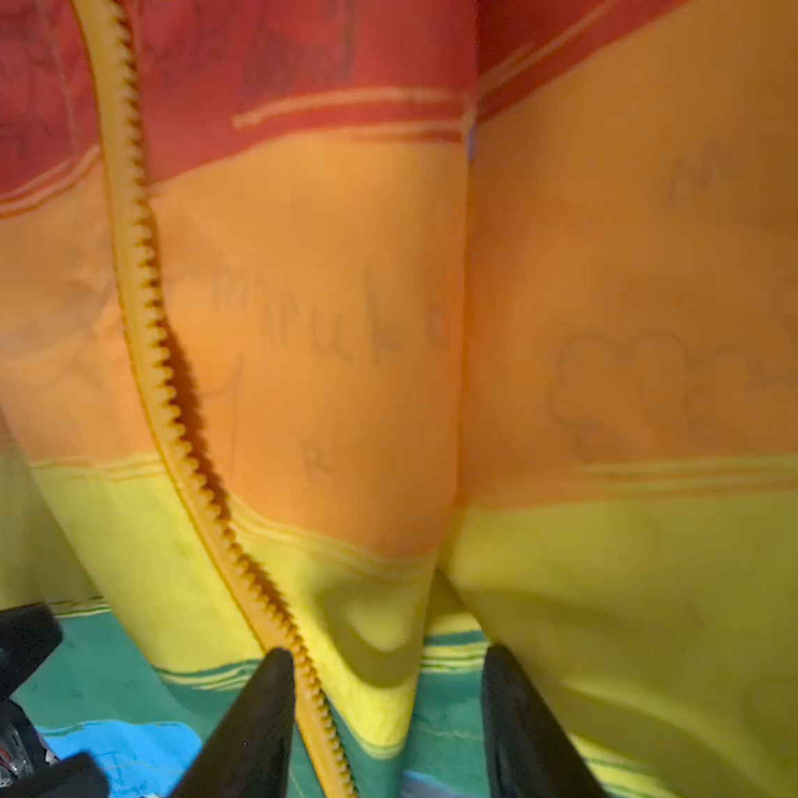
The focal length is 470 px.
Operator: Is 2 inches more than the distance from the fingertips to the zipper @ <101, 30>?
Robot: No.
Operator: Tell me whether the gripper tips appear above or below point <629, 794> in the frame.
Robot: Above.
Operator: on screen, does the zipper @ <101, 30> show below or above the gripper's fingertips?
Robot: Above.
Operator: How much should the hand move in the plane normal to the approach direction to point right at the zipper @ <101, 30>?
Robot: 1.6 inches to the left, 4.0 inches up.
